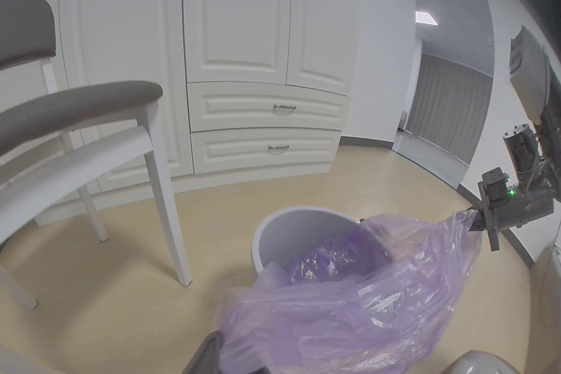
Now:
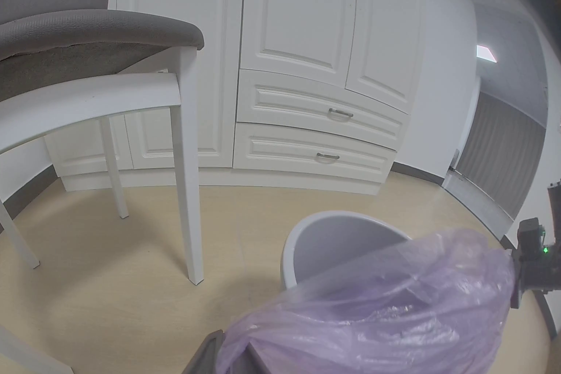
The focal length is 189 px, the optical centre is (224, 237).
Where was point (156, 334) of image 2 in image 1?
[166, 335]
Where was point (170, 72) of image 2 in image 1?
[140, 125]
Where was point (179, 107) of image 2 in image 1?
[152, 153]
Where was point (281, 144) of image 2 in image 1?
[234, 145]
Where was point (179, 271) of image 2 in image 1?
[169, 278]
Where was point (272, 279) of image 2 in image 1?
[248, 267]
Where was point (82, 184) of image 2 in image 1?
[53, 216]
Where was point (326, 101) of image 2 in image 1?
[270, 99]
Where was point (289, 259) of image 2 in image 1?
[256, 254]
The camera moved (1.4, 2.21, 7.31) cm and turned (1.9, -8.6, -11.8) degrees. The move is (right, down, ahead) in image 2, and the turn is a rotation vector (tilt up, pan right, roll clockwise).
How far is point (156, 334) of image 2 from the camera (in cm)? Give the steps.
Match in image 1: (166, 335)
Lens distortion: too large to triangulate
Estimated depth ≈ 32.7 cm
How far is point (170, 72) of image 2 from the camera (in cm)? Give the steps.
Match in image 1: (140, 125)
Lens distortion: too large to triangulate
Estimated depth ≈ 16.5 cm
